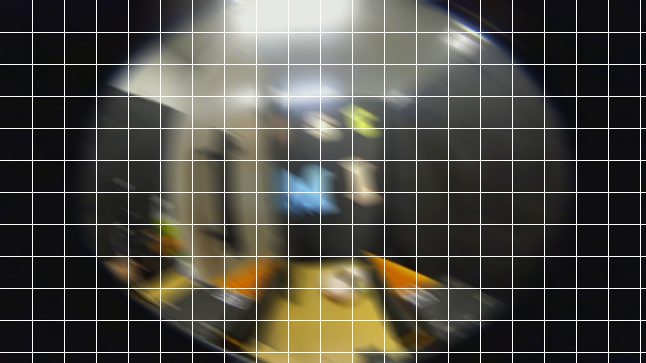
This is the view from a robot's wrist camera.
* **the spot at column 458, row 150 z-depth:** 0.559 m
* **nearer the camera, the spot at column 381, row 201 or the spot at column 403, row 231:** the spot at column 403, row 231
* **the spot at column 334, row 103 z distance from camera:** 1.179 m
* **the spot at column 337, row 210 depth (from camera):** 1.013 m
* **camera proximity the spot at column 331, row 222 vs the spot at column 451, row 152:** the spot at column 451, row 152
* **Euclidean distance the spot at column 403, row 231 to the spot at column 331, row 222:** 0.459 m
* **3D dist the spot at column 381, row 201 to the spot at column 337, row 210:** 0.296 m
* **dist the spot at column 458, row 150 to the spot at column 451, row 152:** 0.040 m
